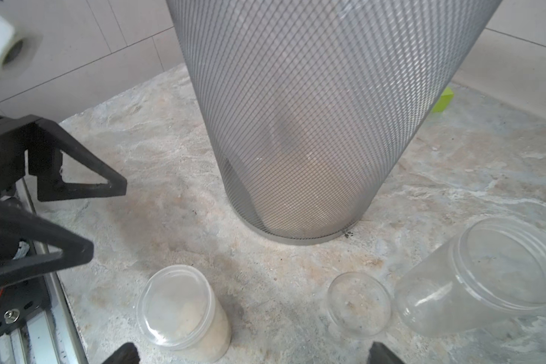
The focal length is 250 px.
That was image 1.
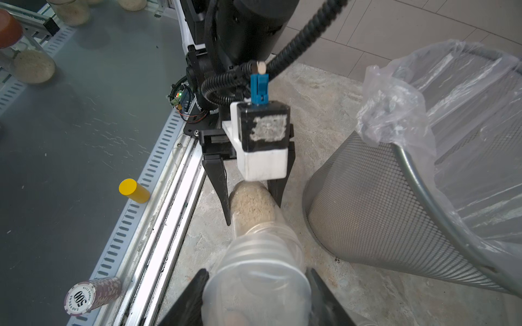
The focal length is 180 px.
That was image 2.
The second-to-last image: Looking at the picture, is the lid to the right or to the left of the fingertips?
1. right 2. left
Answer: 2
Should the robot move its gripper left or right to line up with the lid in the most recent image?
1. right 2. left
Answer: 2
